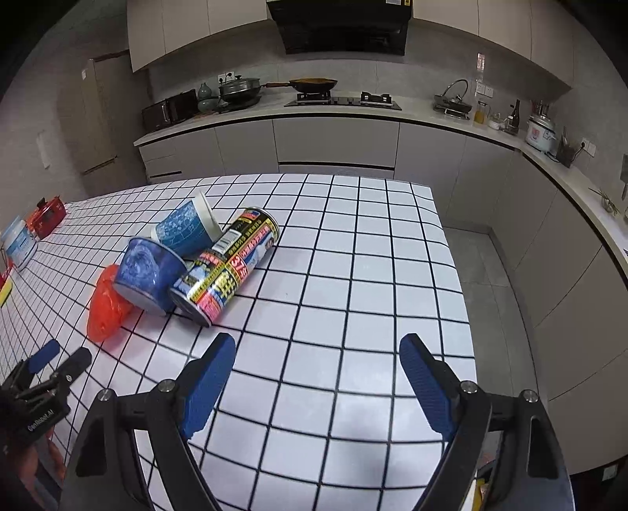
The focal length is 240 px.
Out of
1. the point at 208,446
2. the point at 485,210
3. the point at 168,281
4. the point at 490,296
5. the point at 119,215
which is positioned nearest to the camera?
the point at 208,446

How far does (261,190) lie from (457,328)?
1.113 feet

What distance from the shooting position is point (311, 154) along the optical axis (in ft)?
4.505

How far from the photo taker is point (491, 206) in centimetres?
133.1

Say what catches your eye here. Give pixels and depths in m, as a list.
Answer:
- printed can (226,267): 0.204 m

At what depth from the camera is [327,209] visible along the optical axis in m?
0.325

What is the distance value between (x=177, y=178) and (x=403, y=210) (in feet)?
6.350

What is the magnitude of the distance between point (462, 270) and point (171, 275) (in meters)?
1.528

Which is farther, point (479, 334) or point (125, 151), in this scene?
point (125, 151)

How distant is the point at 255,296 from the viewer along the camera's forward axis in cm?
23.2

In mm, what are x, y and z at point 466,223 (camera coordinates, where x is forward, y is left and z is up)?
(1493, -1094, 343)

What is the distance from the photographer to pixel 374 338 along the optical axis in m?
0.197

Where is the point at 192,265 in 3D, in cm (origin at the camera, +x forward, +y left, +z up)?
(19.7, 11.2, 0.4)

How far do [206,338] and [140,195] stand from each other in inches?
17.92

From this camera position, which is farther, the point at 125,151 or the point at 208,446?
the point at 125,151

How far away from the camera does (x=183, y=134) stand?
1337mm

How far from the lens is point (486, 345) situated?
97.1cm

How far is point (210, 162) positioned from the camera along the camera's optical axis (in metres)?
1.499
